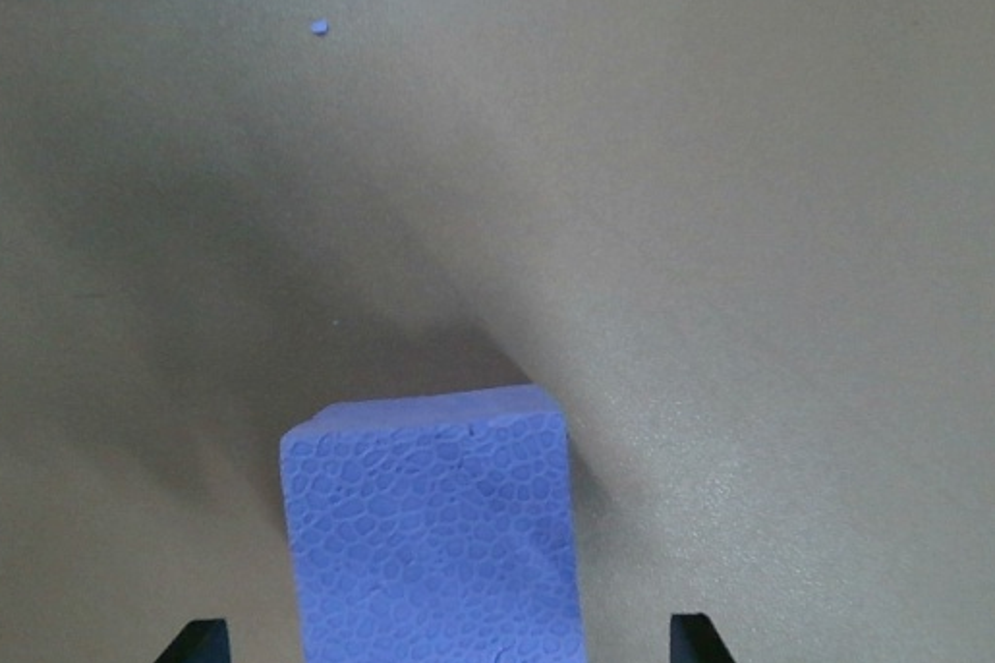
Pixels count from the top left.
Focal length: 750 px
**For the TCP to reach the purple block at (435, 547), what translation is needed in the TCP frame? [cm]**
0.3 centimetres left / 2.0 centimetres up / 0.5 centimetres back

